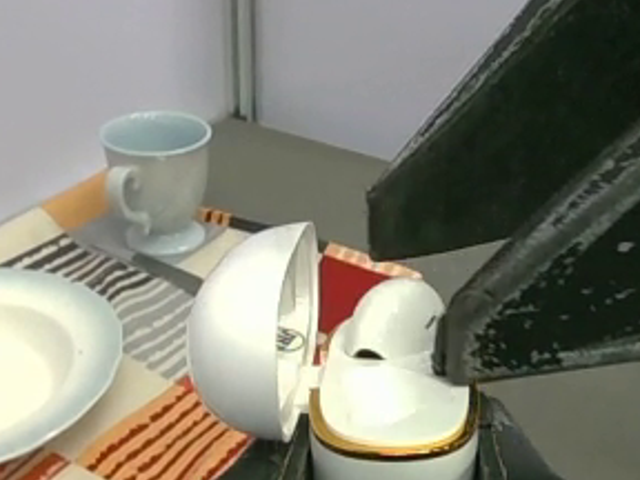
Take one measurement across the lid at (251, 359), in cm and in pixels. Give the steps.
True span ≈ 2.6 cm
Endpoints: (249, 434), (255, 234)
Span in the image = √((255 − 249)² + (434 − 234)²) = 200 px
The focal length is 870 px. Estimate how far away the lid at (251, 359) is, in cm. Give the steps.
Depth = focal length × true span / span in the image = 870 × 2.6 / 200 = 11.3 cm
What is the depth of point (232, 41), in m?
0.98
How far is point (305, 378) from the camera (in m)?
0.12
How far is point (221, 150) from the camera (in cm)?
89.6
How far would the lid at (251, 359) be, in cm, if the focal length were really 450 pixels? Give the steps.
Depth = focal length × true span / span in the image = 450 × 2.6 / 200 = 5.8 cm
